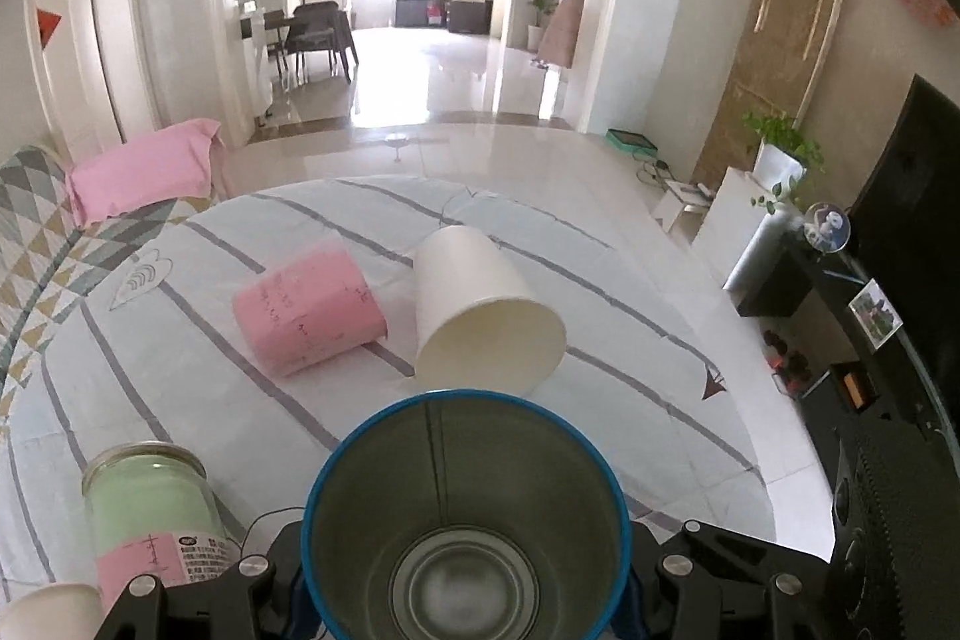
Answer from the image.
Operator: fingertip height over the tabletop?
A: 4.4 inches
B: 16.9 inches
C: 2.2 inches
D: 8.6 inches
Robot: C
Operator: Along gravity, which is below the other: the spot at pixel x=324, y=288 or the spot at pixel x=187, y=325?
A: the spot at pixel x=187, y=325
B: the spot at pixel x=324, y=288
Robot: A
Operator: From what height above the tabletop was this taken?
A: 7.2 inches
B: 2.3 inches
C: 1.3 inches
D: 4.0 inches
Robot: A
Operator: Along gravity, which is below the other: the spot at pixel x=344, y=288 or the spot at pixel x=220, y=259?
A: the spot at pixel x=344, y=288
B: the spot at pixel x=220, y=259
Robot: B
